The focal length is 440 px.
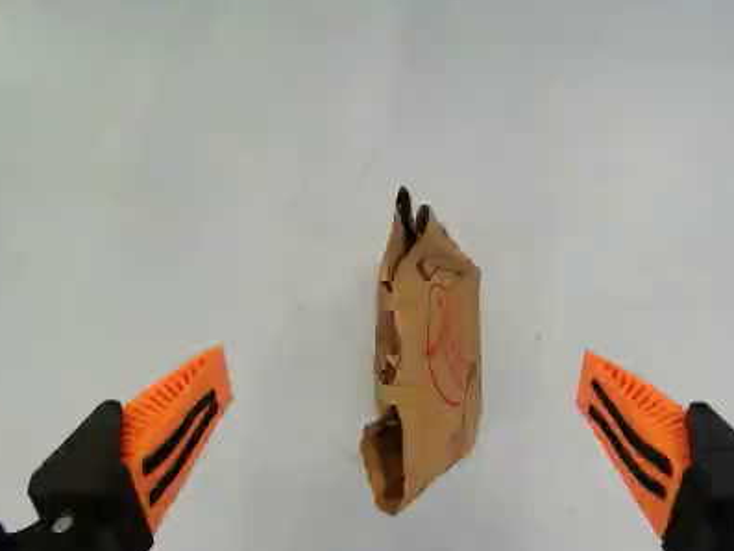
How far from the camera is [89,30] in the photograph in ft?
3.369

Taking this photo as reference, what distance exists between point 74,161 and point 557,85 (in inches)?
40.82

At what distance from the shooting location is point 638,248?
2.747ft

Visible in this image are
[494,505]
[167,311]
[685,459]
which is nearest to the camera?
[685,459]

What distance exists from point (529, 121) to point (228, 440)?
0.872 metres

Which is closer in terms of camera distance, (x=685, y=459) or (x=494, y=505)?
(x=685, y=459)

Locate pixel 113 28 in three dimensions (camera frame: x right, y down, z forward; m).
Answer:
(-0.566, -0.555, 1.023)

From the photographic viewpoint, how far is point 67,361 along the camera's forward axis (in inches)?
35.12

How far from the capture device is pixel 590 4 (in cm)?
93.8

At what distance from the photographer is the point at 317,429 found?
826 millimetres

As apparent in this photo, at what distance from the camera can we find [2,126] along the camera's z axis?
1002 mm

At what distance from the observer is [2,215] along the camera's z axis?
96.3 cm

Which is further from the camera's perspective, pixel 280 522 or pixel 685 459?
pixel 280 522

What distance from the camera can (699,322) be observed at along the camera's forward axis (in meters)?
0.802

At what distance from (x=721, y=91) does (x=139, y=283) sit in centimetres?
128.1

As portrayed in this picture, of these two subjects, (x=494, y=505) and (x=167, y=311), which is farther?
(x=167, y=311)

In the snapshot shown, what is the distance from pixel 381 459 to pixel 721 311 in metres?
0.738

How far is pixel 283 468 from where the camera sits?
81.8 cm

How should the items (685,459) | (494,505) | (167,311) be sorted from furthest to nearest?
(167,311) → (494,505) → (685,459)

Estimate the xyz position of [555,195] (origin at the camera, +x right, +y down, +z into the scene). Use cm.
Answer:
(38.7, -16.5, 87.1)

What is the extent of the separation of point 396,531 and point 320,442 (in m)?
0.204

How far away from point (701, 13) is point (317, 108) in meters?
0.887

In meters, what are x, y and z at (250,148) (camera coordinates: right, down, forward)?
(-0.241, -0.266, 0.942)
